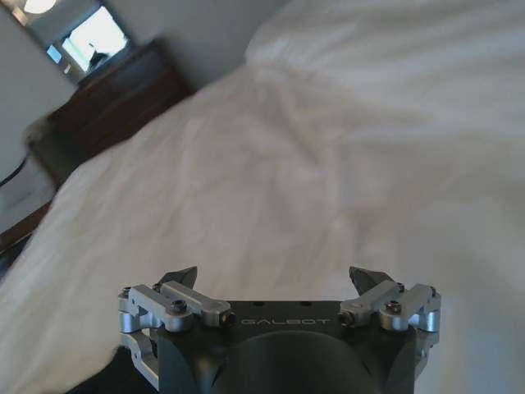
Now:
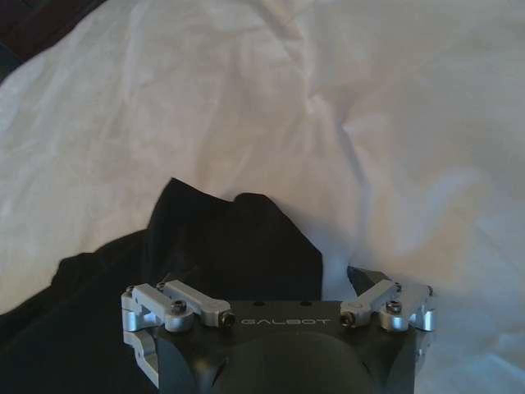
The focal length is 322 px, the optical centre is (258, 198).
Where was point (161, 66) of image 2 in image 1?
[211, 176]
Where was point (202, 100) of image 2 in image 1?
[244, 210]
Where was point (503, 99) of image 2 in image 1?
[484, 238]
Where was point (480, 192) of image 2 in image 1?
[469, 315]
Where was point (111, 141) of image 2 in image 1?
[166, 239]
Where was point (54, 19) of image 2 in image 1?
[118, 119]
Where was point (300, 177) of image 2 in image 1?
[325, 288]
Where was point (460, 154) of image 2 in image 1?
[452, 281]
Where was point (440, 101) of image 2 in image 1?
[437, 233]
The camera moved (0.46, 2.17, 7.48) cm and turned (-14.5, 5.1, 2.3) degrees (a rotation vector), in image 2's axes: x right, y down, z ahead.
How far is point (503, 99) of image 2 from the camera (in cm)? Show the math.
Match in image 1: (484, 238)
Lens distortion: small
Without the rotation = (484, 238) rotated by (14.5, -5.1, -2.3) degrees = (444, 148)
Shift in x = 444 - 503 = -59 px
Pixels from centre = 444 - 258 = 186 px
Depth = (focal length * move right - pixels from centre * move ahead) / shift = (322 * 0.46 - 186 * 7.48) / (-59) = (148.12 - 1391.28) / (-59) = -1243.16 / (-59) = 21.1 cm
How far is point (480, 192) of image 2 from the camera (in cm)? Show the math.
Match in image 1: (469, 315)
Lens distortion: small
Without the rotation = (469, 315) rotated by (14.5, -5.1, -2.3) degrees = (423, 218)
Shift in x = 423 - 480 = -57 px
Pixels from centre = 423 - 258 = 165 px
Depth = (focal length * move right - pixels from centre * move ahead) / shift = (322 * 0.46 - 165 * 7.48) / (-57) = (148.12 - 1234.2) / (-57) = -1086.08 / (-57) = 19.1 cm
